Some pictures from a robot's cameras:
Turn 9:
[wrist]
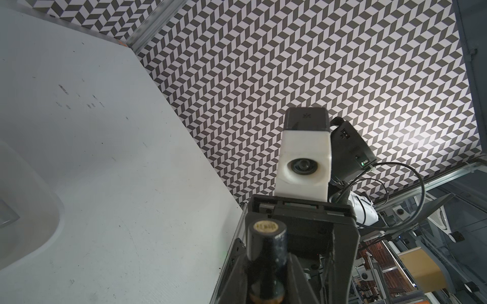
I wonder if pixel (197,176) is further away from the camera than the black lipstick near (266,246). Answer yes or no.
Yes
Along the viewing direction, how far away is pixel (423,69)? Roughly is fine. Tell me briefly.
Pixel (423,69) is at a depth of 564 mm.
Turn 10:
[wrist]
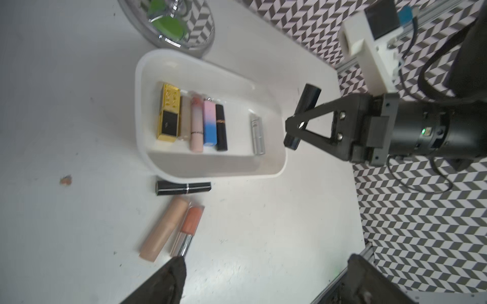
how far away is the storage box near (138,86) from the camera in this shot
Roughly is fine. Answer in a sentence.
Measured from the camera, the storage box near (138,86) is 208 mm away.
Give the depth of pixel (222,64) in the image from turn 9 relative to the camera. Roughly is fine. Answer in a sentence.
The range from the camera to pixel (222,64) in the image from turn 9 is 634 mm.
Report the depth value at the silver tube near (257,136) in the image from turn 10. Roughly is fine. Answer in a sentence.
The silver tube near (257,136) in the image from turn 10 sits 378 mm from the camera.
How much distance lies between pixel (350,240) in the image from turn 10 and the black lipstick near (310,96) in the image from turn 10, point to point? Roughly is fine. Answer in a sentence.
The 3D distance between pixel (350,240) in the image from turn 10 and the black lipstick near (310,96) in the image from turn 10 comes to 599 mm.
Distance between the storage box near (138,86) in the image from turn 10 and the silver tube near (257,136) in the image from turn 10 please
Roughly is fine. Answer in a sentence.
Measured in 3D, the distance from the storage box near (138,86) in the image from turn 10 to the silver tube near (257,136) in the image from turn 10 is 226 mm.
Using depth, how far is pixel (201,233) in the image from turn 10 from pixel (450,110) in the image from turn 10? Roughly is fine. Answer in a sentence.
The estimated distance from pixel (450,110) in the image from turn 10 to pixel (201,233) in the image from turn 10 is 346 mm.
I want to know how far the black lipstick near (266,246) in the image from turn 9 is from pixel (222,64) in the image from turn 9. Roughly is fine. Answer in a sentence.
Pixel (222,64) in the image from turn 9 lies at a distance from the black lipstick near (266,246) in the image from turn 9 of about 687 mm.
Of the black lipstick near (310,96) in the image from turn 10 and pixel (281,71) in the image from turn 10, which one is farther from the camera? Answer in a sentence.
Seen from the camera, of pixel (281,71) in the image from turn 10 and the black lipstick near (310,96) in the image from turn 10 the further one is pixel (281,71) in the image from turn 10.
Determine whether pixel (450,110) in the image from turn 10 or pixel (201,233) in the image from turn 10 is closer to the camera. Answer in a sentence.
Between pixel (450,110) in the image from turn 10 and pixel (201,233) in the image from turn 10, the one more in the foreground is pixel (450,110) in the image from turn 10.
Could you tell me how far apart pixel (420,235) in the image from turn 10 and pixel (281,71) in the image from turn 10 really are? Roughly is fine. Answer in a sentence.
The distance from pixel (420,235) in the image from turn 10 to pixel (281,71) in the image from turn 10 is 707 mm.
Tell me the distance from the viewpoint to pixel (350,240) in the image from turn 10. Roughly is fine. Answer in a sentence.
As far as I can tell, pixel (350,240) in the image from turn 10 is 621 mm from the camera.
